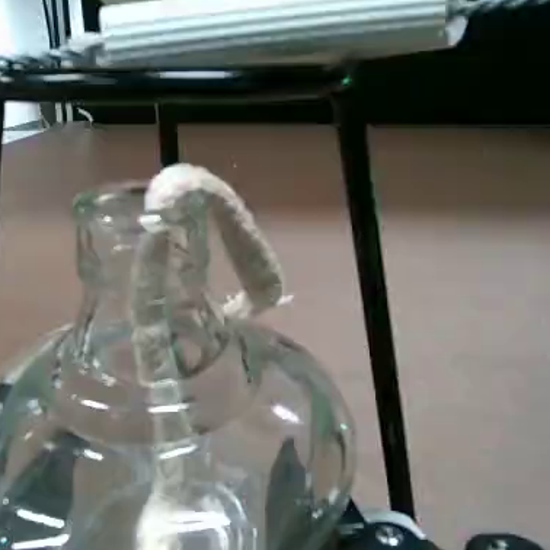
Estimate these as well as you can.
Input: Putting the alcohol lamp at (150,482) into the spot the clay triangle at (283,16) currently occupies means moving it which way in the image, left or right?
Output: Right.
Input: Would the NumPy slice img[:, img.shape[1] // 2:] include the alcohol lamp at (150,482)?
Output: No.
